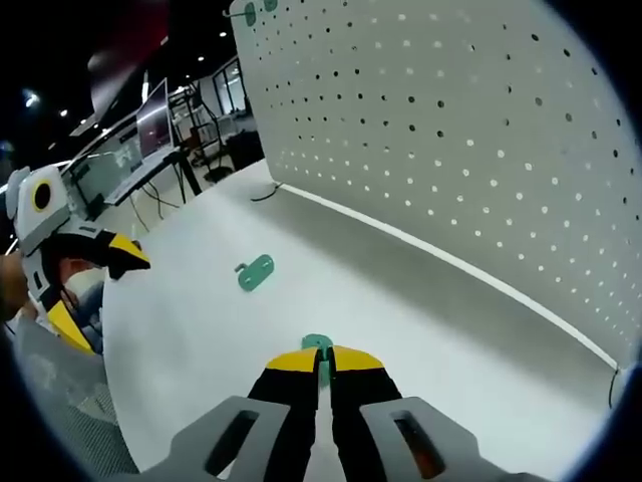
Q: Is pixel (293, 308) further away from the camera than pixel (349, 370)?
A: yep
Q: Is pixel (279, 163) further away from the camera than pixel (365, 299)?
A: yep
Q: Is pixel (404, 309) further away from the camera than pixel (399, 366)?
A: yep
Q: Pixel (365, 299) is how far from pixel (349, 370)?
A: 11.2 centimetres
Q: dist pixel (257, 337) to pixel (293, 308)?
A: 4.4 centimetres
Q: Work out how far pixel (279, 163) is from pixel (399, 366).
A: 32.7 centimetres
